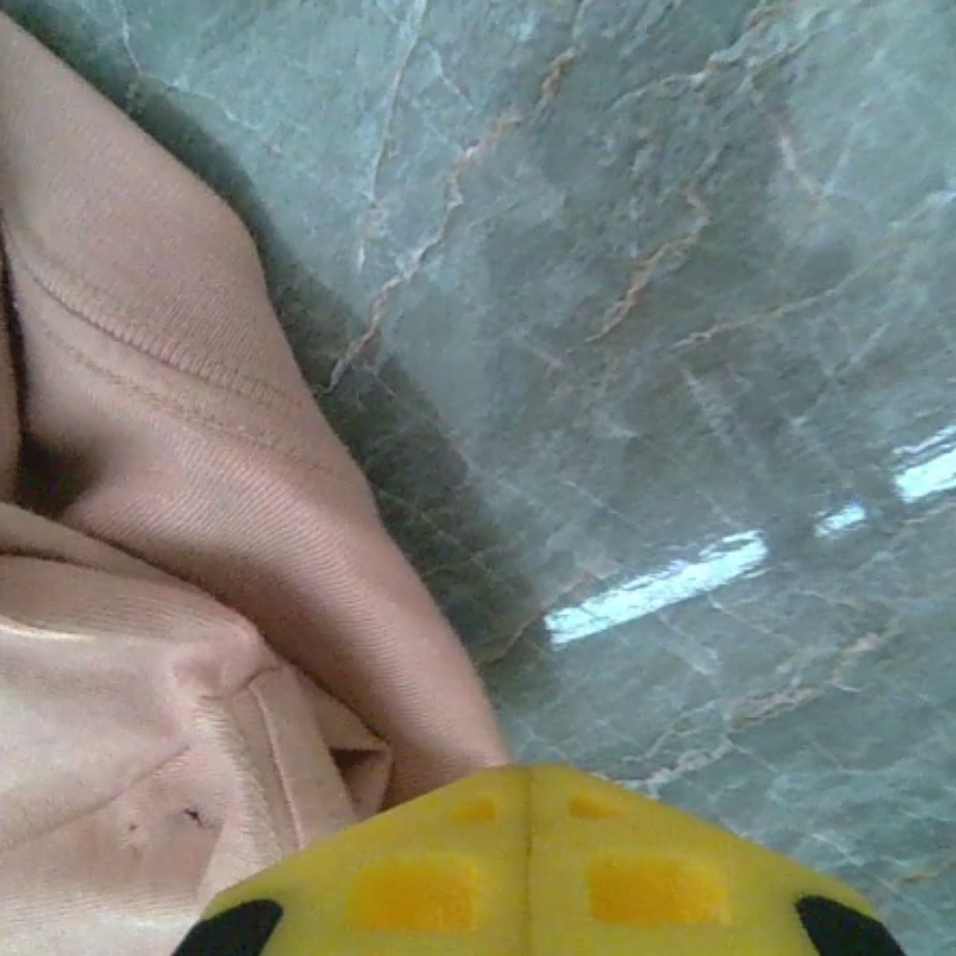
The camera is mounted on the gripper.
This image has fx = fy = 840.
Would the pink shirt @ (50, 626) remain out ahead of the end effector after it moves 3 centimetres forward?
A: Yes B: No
B
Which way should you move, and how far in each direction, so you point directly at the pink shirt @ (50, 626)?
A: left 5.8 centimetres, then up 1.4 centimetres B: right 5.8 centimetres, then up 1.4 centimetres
A
